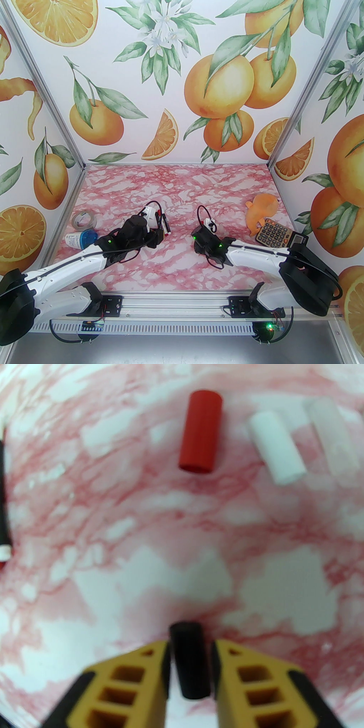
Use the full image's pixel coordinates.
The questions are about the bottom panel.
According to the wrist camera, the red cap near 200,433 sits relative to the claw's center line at 3.1 in up.
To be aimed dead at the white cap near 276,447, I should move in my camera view up.
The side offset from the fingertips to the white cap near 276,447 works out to 1.3 in to the right.
